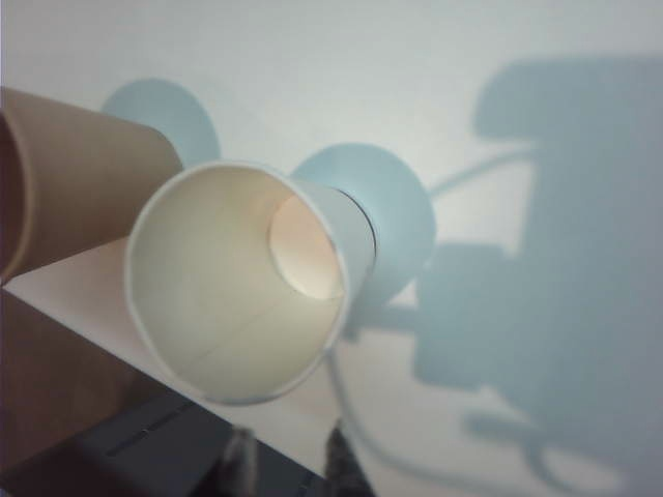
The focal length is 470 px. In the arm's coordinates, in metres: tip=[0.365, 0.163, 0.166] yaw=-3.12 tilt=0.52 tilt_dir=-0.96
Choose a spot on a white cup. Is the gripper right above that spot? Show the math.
White cup: pixel (250, 259)
Going straight down, the gripper lands at: (404, 296)
Gap right in the image: about -0.069 m
Gap up in the image: about 0.015 m
Image right, in the arm's axes = (cos(yaw), sin(yaw)) = (cos(-3.12), sin(-3.12)) = (-1.000, -0.022)
Image up, in the arm's axes = (-sin(yaw), cos(yaw)) = (0.022, -1.000)
Move = gap right * image right + gap up * image up = -0.069 * (-1.000, -0.022) + 0.015 * (0.022, -1.000) = (0.069, -0.013) m
New position = tip + move = (0.365, 0.163) + (0.069, -0.013) = (0.434, 0.150) m
Length of the move = sqrt(0.069^2 + (-0.013)^2) = 0.070 m
Lined up (within 0.02 m)? 0.070 >= 0.02, so no
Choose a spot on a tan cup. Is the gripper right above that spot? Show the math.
Tan cup: pixel (81, 170)
Going straight down, the gripper lands at: (404, 296)
Gap right in the image: about -0.109 m
Gap up in the image: about 0.053 m
Image right, in the arm's axes = (cos(yaw), sin(yaw)) = (cos(-3.12), sin(-3.12)) = (-1.000, -0.022)
Image up, in the arm's axes = (-sin(yaw), cos(yaw)) = (0.022, -1.000)
Move = gap right * image right + gap up * image up = -0.109 * (-1.000, -0.022) + 0.053 * (0.022, -1.000) = (0.110, -0.051) m
New position = tip + move = (0.365, 0.163) + (0.110, -0.051) = (0.475, 0.112) m
Length of the move = sqrt(0.110^2 + (-0.051)^2) = 0.121 m
Lined up (within 0.02 m)? 0.121 >= 0.02, so no
